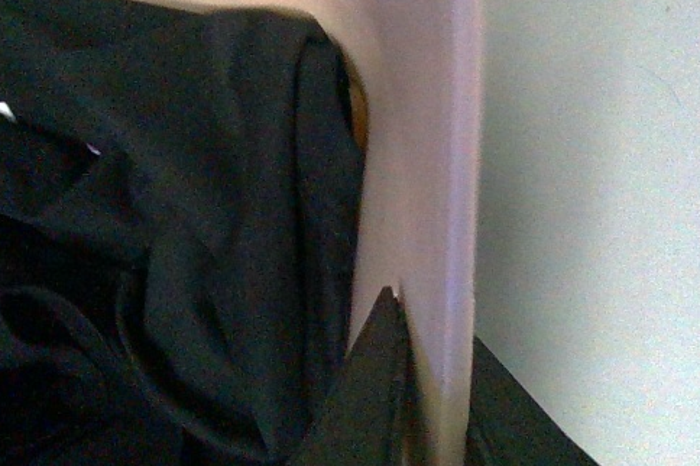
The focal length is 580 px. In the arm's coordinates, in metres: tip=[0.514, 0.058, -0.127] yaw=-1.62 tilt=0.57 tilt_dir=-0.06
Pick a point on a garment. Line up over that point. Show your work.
Garment: at (123, 178)
Going straight down, the gripper lands at: (392, 301)
Offset right in the picture ≈ -0.089 m
Offset up in the picture ≈ 0.024 m
Picture right, in the arm's axes = (cos(yaw), sin(yaw)) = (cos(-1.62), sin(-1.62)) = (-0.049, -0.999)
Picture up, in the arm's axes = (-sin(yaw), cos(yaw)) = (0.999, -0.049)
Move = offset right · picture right + offset up · picture up = -0.089 · (-0.049, -0.999) + 0.024 · (0.999, -0.049) = (0.028, 0.088) m
New position = tip + move = (0.514, 0.058) + (0.028, 0.088) = (0.542, 0.146) m
Length of the move = √(0.028² + 0.088²) = 0.092 m
Already lined up (within 0.02 m)? 0.092 ≥ 0.02, so no
